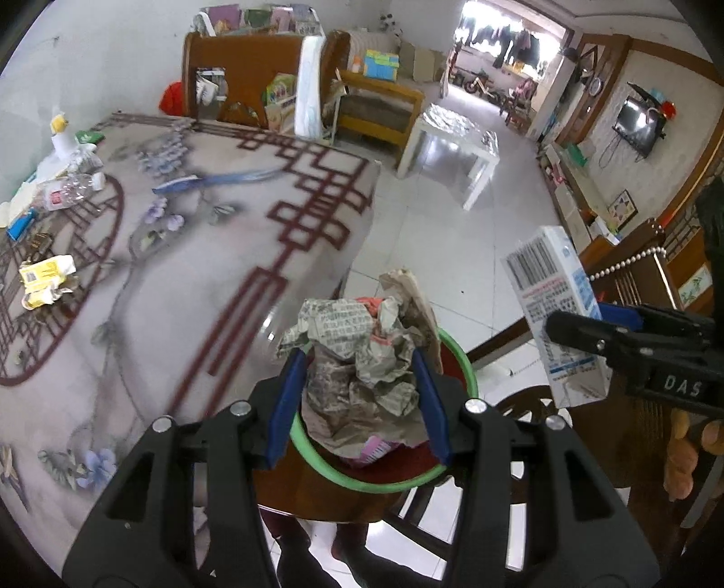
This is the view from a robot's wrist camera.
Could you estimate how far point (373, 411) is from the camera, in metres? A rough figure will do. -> 0.11
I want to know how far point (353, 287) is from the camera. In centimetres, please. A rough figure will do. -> 120
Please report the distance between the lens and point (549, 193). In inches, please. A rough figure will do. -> 90
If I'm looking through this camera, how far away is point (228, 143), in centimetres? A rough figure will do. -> 42
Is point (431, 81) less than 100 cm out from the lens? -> No
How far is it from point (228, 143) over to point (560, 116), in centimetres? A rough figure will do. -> 455
